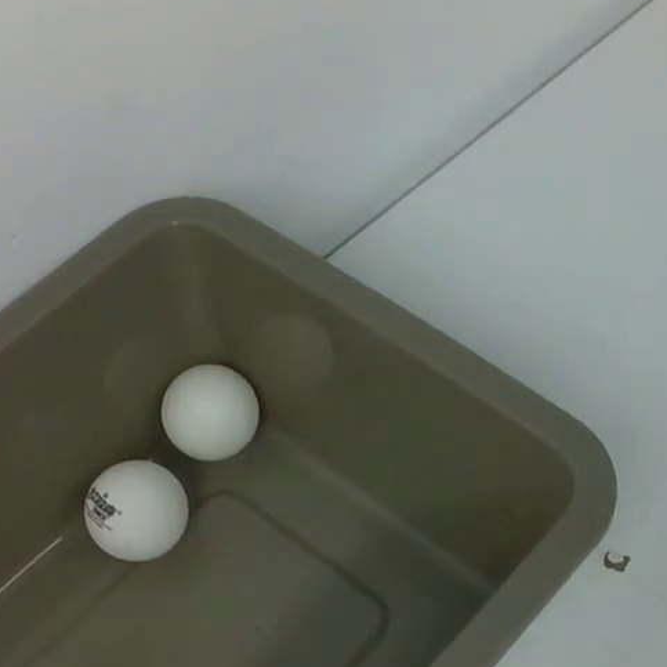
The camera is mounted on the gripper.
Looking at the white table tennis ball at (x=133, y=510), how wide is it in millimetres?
39
